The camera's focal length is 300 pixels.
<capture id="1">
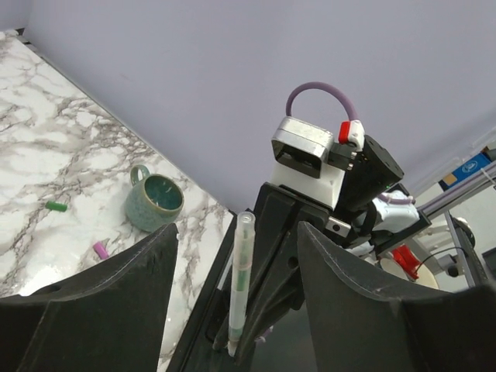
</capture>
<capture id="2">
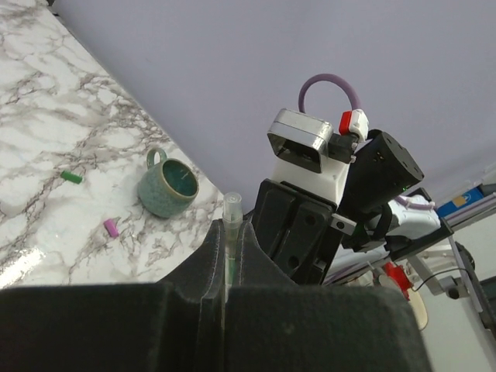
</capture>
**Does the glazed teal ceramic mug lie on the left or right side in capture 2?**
left

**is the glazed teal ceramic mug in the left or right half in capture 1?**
left

